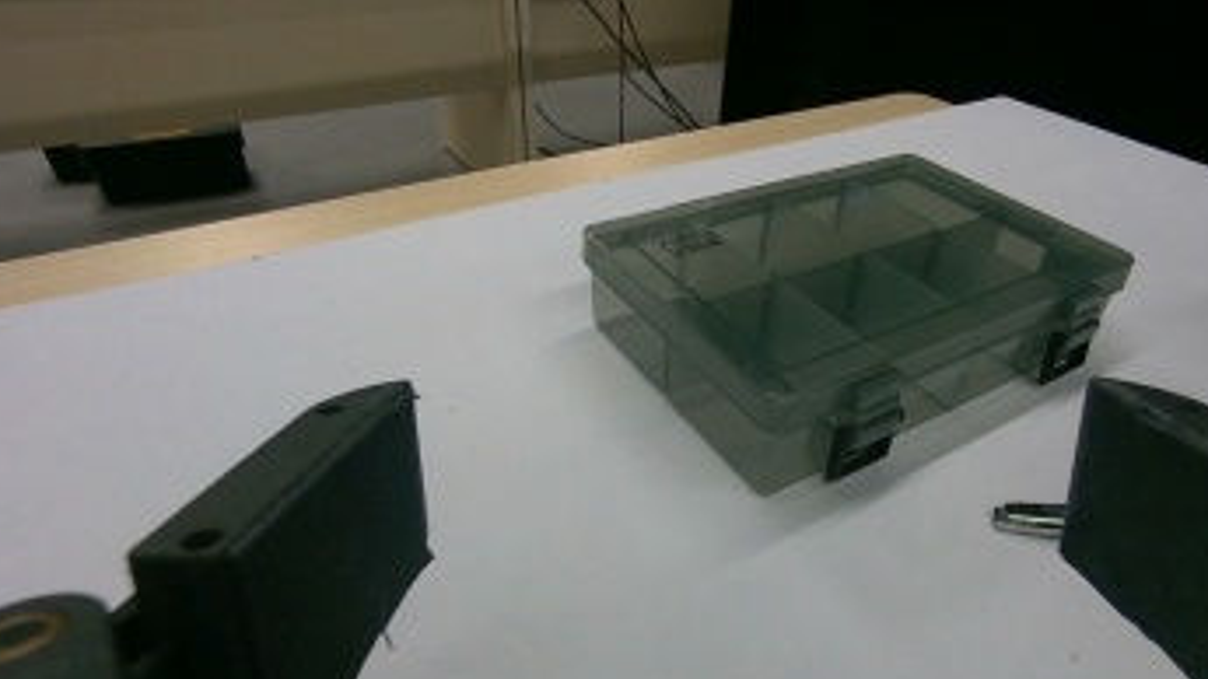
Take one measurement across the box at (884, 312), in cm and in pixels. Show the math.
Real span ≈ 21.3 cm
Endpoints: (638, 368), (1133, 256)
Span in pixels = √((1133 - 638)² + (368 - 256)²) = 508 px
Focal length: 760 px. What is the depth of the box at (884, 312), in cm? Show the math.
Depth = focal length · real span / span in pixels = 760 · 21.3 / 508 = 31.9 cm
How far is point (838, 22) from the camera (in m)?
1.406
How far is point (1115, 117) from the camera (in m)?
1.053
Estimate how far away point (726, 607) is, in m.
0.223
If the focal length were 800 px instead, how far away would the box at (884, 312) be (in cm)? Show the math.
Depth = focal length · real span / span in pixels = 800 · 21.3 / 508 = 33.5 cm
